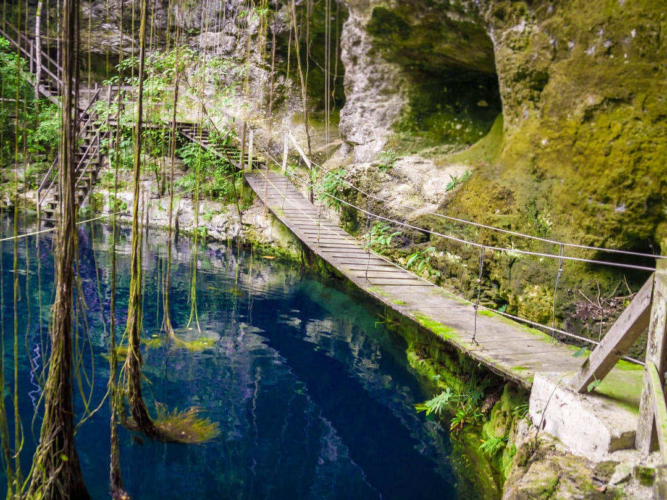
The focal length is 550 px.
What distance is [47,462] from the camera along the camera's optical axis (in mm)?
2352

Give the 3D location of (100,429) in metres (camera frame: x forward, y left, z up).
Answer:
(4.43, 1.89, -1.45)

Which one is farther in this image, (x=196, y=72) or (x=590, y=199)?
(x=196, y=72)

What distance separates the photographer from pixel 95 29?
16243 millimetres

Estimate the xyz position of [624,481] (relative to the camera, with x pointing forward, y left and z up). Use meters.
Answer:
(2.67, -1.38, -1.11)

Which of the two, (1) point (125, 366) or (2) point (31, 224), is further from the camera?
(2) point (31, 224)

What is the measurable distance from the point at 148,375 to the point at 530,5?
5342 millimetres

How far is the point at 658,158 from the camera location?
4241 millimetres

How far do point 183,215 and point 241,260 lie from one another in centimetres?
258

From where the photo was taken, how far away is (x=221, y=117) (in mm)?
12018

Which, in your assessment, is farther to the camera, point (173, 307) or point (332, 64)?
point (332, 64)

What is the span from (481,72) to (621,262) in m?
4.82

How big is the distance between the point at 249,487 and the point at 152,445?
31.8 inches

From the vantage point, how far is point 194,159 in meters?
12.2

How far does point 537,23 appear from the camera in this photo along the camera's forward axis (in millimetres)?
5570

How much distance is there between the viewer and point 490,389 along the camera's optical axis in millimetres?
4842

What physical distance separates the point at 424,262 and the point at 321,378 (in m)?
2.20

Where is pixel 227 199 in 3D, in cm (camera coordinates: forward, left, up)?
(1275, 246, 117)

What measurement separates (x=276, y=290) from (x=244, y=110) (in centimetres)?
535

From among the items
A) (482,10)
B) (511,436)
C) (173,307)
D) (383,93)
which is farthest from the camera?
(383,93)

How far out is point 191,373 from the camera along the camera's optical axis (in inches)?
224

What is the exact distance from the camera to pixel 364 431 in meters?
4.97

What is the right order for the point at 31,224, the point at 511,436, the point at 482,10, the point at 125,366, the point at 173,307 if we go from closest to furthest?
the point at 125,366, the point at 511,436, the point at 482,10, the point at 173,307, the point at 31,224
